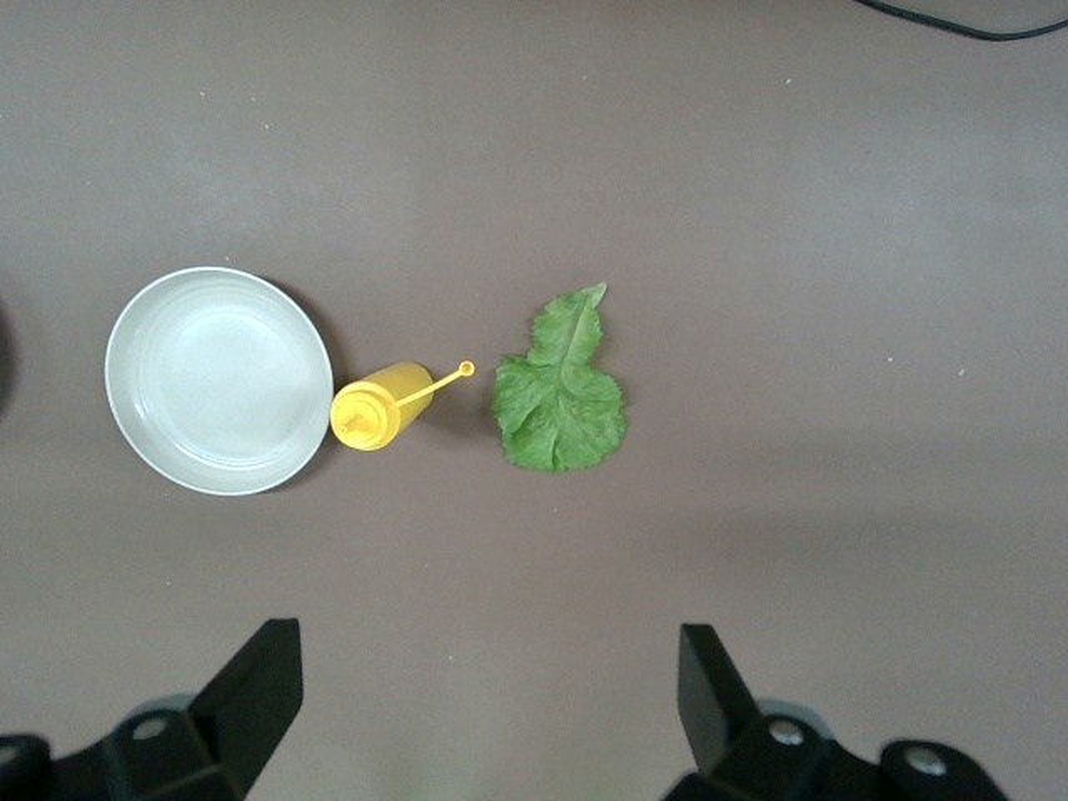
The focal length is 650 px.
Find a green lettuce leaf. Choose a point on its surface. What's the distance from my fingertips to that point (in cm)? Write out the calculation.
Where the fingertips would meet: at (495, 638), depth ≈ 16.4 cm
Green lettuce leaf: at (558, 408), depth ≈ 55.7 cm
Ahead = object depth - fingertip depth = 55.7 - 16.4 = 39.3 cm
Right of the fingertips ≈ 2.8 cm
Down from the fingertips ≈ -5.6 cm
Total distance = √(ahead² + right² + down²) = √(39.3² + 2.8² + (-5.6)²) = 39.8 cm
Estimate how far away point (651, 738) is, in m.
0.629
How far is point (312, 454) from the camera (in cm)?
56.5
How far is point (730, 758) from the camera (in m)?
0.100
